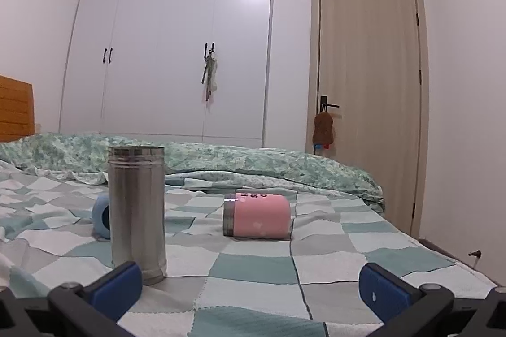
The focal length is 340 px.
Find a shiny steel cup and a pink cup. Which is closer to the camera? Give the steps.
Shiny steel cup: at (134, 167), depth: about 32.6 cm
Pink cup: at (254, 215), depth: about 56.6 cm
Compare the depths: 32.6 < 56.6
Answer: shiny steel cup
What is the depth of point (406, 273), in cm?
35.3
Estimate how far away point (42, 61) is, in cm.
213.8
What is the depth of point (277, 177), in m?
1.140
